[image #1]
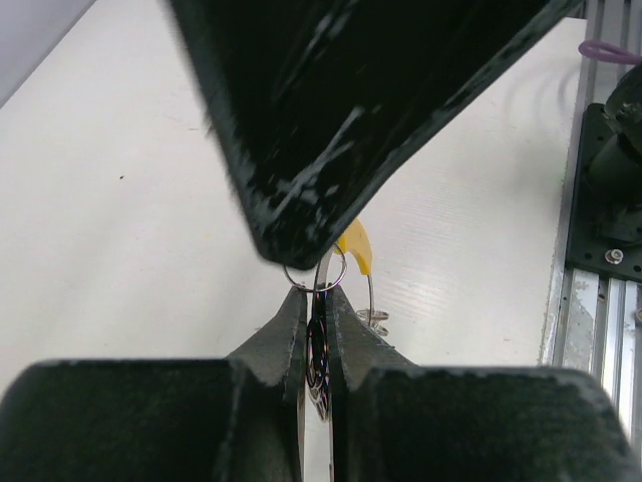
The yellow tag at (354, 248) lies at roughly 7.2 inches from the camera.
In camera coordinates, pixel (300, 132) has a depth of 2.5 inches.
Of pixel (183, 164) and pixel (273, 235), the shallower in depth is pixel (273, 235).
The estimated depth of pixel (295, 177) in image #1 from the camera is 2.7 inches.
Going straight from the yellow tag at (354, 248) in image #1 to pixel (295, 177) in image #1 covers 4.6 inches.
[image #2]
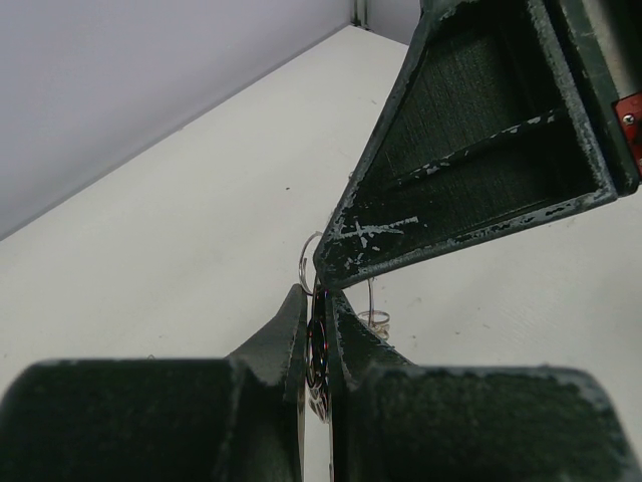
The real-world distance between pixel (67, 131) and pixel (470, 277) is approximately 22.0 inches.
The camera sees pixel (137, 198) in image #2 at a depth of 21.6 inches.
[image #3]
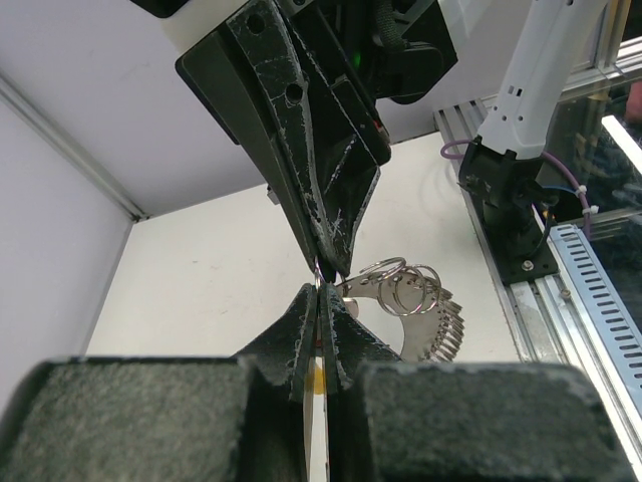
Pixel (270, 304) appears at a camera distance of 24.7 inches.
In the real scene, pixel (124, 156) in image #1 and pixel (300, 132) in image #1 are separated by 18.7 inches, point to point.
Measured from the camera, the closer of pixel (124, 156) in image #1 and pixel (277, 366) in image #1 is pixel (277, 366) in image #1.
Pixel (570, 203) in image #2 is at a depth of 3.8 inches.
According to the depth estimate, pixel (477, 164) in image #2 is 4.3 inches from the camera.
